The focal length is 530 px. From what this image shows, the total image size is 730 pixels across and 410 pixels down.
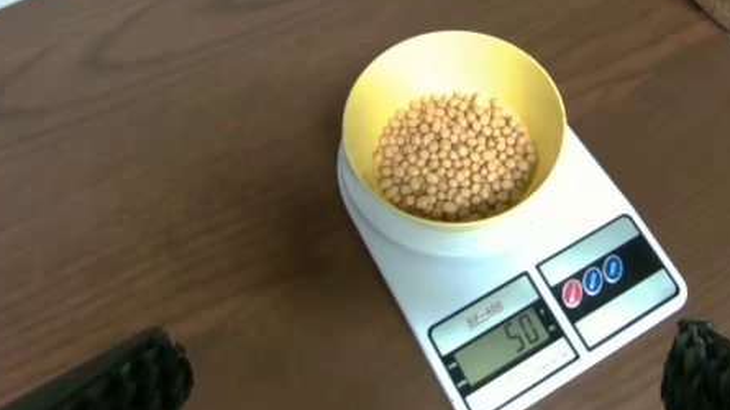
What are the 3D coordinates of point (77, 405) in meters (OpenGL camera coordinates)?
(-0.039, -0.027, -0.079)

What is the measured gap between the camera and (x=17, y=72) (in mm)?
447

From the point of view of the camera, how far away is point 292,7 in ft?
1.44

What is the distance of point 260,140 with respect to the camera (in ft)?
1.29

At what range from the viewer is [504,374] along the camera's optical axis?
29.1cm

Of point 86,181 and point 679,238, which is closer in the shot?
point 679,238

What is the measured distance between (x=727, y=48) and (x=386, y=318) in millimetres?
325

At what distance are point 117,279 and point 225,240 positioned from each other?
71mm

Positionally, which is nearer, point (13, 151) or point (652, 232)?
point (652, 232)

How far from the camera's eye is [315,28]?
427 millimetres

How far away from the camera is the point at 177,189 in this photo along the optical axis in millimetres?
385

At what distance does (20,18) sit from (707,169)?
553 mm

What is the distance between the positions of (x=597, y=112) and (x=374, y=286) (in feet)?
0.65

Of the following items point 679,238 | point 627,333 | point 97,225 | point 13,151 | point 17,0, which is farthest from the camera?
point 17,0

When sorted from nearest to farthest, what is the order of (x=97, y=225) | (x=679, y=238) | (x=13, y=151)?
(x=679, y=238)
(x=97, y=225)
(x=13, y=151)

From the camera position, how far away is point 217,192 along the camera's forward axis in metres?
0.38

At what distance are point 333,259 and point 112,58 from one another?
0.25 metres

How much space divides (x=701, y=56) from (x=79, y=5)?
1.663ft

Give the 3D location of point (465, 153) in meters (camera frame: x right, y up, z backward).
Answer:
(0.059, 0.030, -0.306)

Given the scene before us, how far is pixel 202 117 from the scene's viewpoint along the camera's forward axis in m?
0.41

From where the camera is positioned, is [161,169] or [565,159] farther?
[161,169]

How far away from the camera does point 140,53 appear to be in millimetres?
440

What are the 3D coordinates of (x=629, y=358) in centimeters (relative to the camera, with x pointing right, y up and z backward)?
(15.3, -8.9, -29.7)
